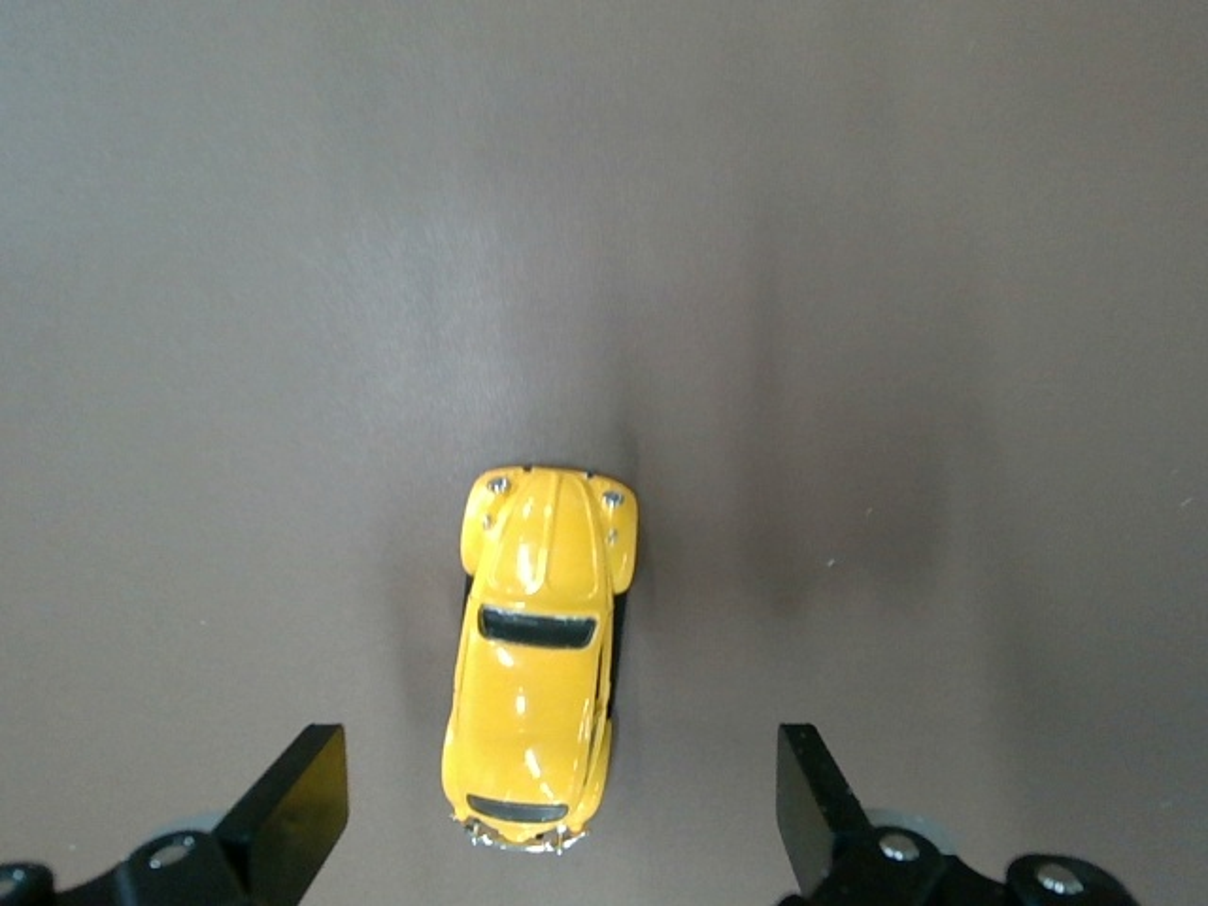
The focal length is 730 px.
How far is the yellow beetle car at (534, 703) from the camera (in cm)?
19.4
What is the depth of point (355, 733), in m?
0.22
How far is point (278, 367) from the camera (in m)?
0.21
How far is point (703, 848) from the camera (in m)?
0.22
